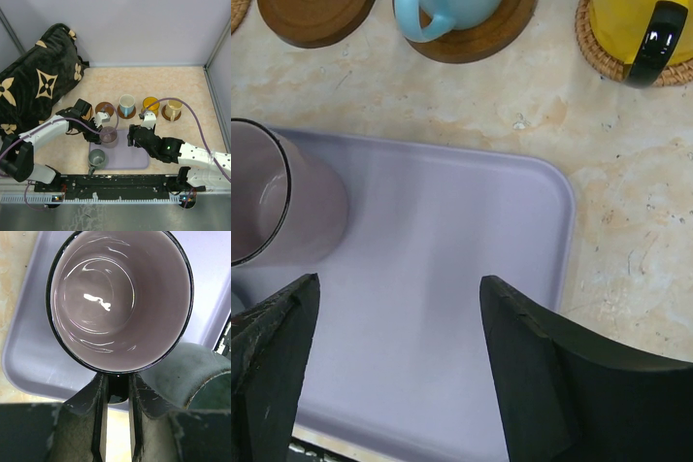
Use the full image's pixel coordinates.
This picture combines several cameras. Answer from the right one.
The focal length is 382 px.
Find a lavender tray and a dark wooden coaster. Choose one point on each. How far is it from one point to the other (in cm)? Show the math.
Lavender tray: pixel (440, 287), depth ≈ 27.1 cm
Dark wooden coaster: pixel (315, 10), depth ≈ 30.9 cm
Difference across the image ≈ 24.2 cm
Depth difference = 30.9 − 27.1 = 3.8 cm
Distance = √(difference across the image² + depth difference²) = √(24.2² + 3.8²) = 24.5 cm
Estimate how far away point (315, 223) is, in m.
0.248
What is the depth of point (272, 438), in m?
0.099
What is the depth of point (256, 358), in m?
0.087
